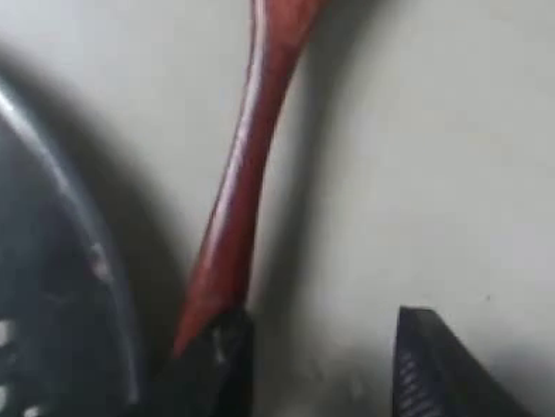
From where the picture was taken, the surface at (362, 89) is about 14.2cm away.
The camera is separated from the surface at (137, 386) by 13.5cm.
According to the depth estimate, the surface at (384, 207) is 14.1cm from the camera.
